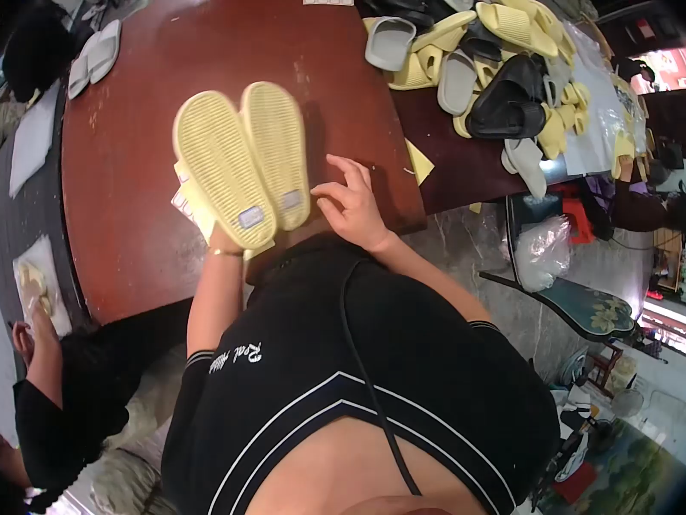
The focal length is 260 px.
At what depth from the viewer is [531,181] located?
654 millimetres

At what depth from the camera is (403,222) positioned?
59.0 cm

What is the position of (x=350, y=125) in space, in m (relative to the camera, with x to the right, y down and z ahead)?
(0.015, -0.287, 0.525)

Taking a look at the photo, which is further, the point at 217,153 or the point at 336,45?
the point at 336,45

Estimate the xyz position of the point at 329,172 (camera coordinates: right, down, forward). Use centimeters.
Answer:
(-3.0, -17.9, 53.8)

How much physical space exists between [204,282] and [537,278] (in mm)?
1454

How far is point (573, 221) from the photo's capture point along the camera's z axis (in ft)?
3.880

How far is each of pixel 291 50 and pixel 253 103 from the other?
30.6cm

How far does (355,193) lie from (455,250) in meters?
1.431

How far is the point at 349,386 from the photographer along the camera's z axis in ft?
0.608

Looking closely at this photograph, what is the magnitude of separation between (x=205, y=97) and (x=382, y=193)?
412 mm

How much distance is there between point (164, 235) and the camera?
1.688 ft

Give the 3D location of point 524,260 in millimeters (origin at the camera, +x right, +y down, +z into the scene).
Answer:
(930, 14, 1125)

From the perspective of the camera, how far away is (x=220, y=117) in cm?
30.4

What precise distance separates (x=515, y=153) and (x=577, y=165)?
0.525 m

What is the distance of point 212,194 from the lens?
0.322 m

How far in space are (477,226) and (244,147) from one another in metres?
1.654

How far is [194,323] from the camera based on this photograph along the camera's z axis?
356mm

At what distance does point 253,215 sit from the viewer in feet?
1.206
